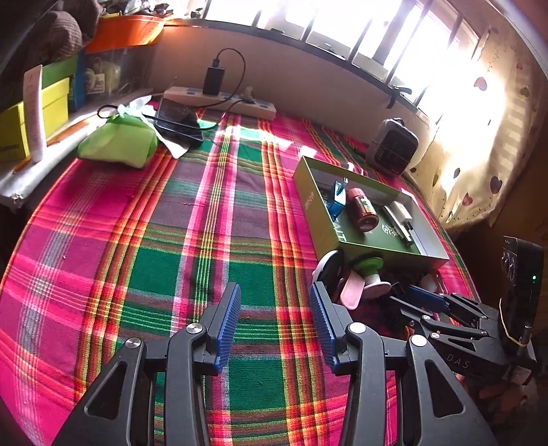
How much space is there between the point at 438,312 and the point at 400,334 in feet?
0.16

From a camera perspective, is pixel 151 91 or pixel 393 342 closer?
pixel 393 342

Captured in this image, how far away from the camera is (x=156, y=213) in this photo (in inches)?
6.79

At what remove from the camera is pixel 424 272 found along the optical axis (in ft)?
0.84

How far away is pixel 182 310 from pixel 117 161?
0.18 metres

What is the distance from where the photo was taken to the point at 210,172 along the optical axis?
237mm

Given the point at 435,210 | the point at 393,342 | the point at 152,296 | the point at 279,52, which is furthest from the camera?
the point at 435,210

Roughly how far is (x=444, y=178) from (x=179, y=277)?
793 mm

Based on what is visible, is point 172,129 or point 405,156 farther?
point 405,156

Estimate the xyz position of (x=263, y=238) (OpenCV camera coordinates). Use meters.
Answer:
(-0.009, 0.005, 0.195)

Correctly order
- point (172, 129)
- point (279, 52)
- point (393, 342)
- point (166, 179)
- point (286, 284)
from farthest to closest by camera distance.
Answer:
point (279, 52), point (172, 129), point (166, 179), point (286, 284), point (393, 342)

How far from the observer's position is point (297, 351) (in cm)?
13.7

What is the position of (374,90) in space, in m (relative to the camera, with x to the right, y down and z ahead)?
(0.302, -0.426, 0.469)

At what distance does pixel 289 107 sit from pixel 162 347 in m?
0.61

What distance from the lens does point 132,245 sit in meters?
0.14

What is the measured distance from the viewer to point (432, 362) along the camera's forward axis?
0.05m

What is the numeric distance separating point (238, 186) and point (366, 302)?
0.19m

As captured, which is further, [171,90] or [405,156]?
[405,156]

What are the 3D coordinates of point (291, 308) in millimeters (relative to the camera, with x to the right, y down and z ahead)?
(14, 59, 159)

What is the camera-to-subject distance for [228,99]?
14.84 inches

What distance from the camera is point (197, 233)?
0.17m

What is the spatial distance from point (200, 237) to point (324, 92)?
54.4 cm

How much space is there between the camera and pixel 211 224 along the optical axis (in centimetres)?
18.7
